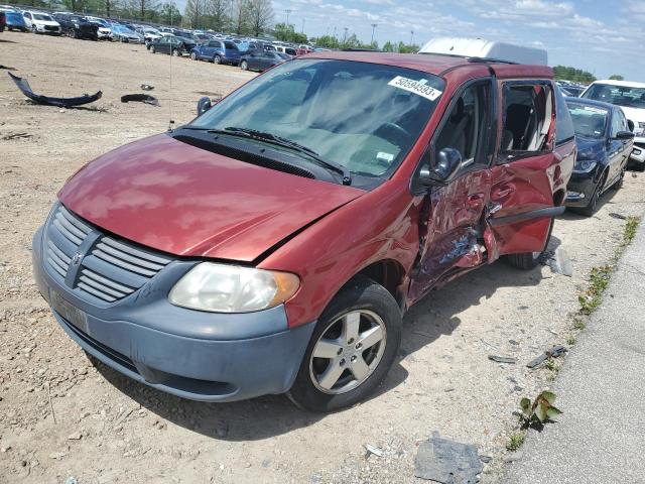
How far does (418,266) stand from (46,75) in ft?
59.6

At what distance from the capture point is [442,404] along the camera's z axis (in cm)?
335

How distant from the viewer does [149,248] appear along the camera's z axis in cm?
252

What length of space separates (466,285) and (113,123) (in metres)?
8.44

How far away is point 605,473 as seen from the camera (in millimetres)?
2904

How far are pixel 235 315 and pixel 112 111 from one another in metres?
11.4

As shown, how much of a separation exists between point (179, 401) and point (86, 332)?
2.26 ft

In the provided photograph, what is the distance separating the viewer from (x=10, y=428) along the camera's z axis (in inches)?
106

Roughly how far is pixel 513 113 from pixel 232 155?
268cm

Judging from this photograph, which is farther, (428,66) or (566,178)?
(566,178)

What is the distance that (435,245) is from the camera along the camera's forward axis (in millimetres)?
3818

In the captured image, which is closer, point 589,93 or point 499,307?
point 499,307

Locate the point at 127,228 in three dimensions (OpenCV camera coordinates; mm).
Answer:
(-925, -65, 2570)

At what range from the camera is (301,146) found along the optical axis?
3.31 meters

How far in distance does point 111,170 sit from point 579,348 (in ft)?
11.9

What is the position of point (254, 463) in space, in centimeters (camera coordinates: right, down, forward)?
(-34, 110, 268)

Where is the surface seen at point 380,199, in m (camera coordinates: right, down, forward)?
(0.32, -0.24, 2.98)

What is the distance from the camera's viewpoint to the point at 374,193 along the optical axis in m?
2.98

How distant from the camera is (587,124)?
9375mm

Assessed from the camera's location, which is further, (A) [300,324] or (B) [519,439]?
(B) [519,439]

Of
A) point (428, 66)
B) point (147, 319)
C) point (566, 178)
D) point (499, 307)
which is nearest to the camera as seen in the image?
point (147, 319)

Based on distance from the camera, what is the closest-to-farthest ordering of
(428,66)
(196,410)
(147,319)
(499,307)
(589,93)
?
(147,319) < (196,410) < (428,66) < (499,307) < (589,93)

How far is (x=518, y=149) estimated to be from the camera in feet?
15.6
